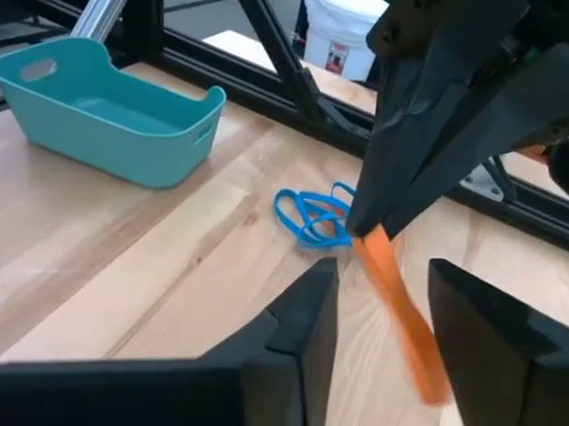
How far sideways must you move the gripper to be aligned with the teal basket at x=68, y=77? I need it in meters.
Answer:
To be in line with the teal basket at x=68, y=77, the fingertips should slide 0.254 metres to the left.
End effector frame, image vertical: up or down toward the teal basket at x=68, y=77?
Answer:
Going by the hand-eye camera, the hand must shift toward the teal basket at x=68, y=77 up.
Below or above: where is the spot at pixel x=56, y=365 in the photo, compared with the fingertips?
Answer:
The spot at pixel x=56, y=365 appears below the fingertips in the photo.
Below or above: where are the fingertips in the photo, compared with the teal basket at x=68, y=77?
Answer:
In the photo, the fingertips are below the teal basket at x=68, y=77.
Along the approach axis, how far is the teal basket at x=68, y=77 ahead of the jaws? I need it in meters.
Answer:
The axial distance from the jaws to the teal basket at x=68, y=77 is 0.269 metres.
